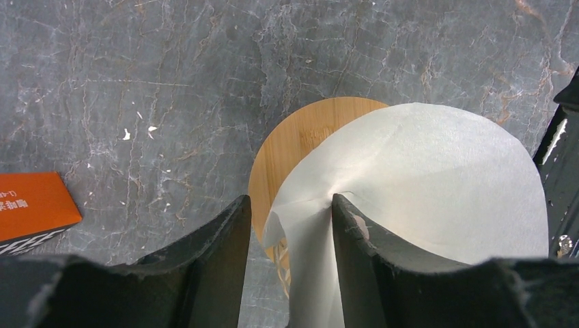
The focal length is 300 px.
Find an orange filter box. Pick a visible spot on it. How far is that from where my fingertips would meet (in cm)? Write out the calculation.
Where the fingertips would meet: pixel (290, 202), depth ≈ 14.9 cm
Orange filter box: pixel (39, 211), depth ≈ 23.3 cm
Ahead = object depth − fingertip depth = 23.3 − 14.9 = 8.4 cm
Right of the fingertips ≈ -20.1 cm
Down from the fingertips ≈ 1.9 cm
Distance = √(ahead² + right² + down²) = √(8.4² + (-20.1)² + 1.9²) = 21.9 cm
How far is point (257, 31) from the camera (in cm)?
27.2
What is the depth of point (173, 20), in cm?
27.4
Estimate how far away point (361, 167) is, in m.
0.137
